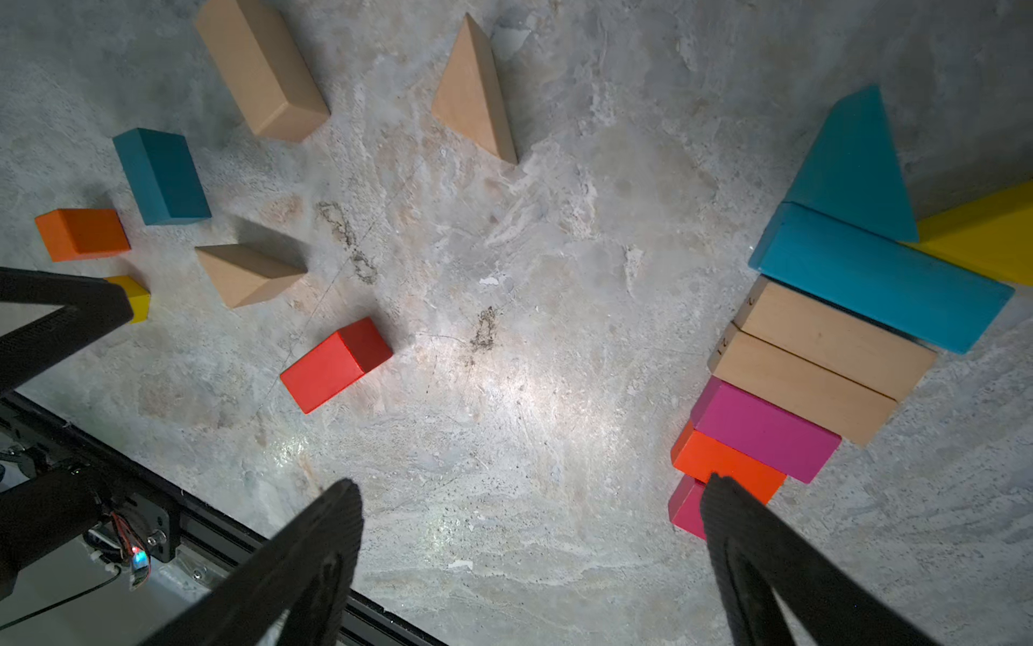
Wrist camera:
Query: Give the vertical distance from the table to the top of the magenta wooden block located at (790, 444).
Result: The top of the magenta wooden block located at (790, 444) is 0.6 inches above the table.
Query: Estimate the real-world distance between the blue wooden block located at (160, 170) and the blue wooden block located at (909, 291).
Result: The blue wooden block located at (909, 291) lies at a distance from the blue wooden block located at (160, 170) of about 15.8 inches.
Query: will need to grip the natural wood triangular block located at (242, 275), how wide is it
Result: In reality, the natural wood triangular block located at (242, 275) is 1.4 inches wide.
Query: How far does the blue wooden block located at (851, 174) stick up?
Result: As it sits, the blue wooden block located at (851, 174) is 1.2 inches tall.
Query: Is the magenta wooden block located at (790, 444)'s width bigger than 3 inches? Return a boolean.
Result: false
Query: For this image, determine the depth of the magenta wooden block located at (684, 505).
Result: The magenta wooden block located at (684, 505) lies at roughly 7.9 inches from the camera.
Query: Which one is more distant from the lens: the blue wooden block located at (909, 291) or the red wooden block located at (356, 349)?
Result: When the blue wooden block located at (909, 291) and the red wooden block located at (356, 349) are compared by camera distance, the farther is the red wooden block.
